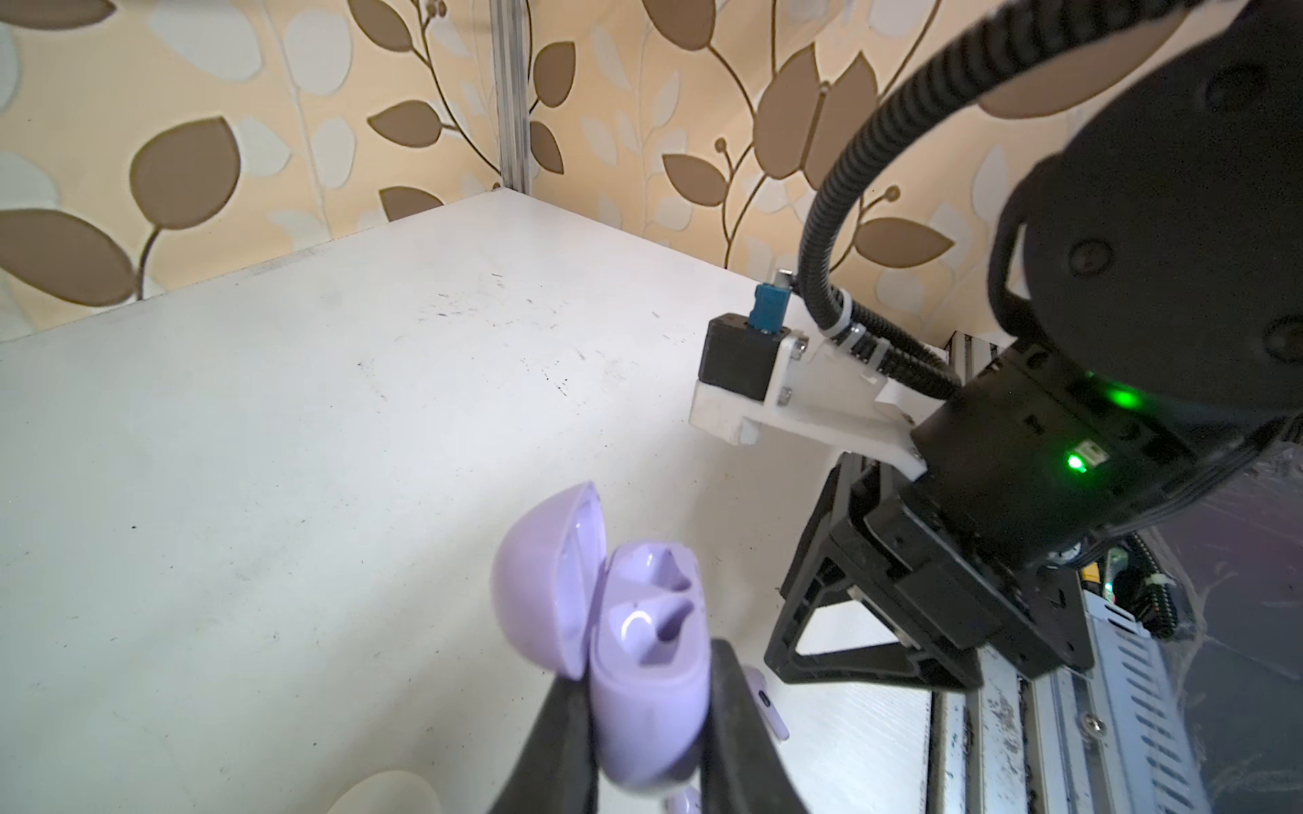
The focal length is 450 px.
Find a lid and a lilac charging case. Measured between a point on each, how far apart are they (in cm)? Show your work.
Lid: at (550, 557), depth ≈ 8.1 cm
Lilac charging case: at (613, 620), depth ≈ 7.9 cm
Difference across the image ≈ 1.5 cm
Depth difference = 8.1 - 7.9 = 0.2 cm
Distance = √(difference across the image² + depth difference²) = √(1.5² + 0.2²) = 1.5 cm
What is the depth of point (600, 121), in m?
0.698
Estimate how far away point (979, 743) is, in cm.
24.3
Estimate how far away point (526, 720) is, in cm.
22.7
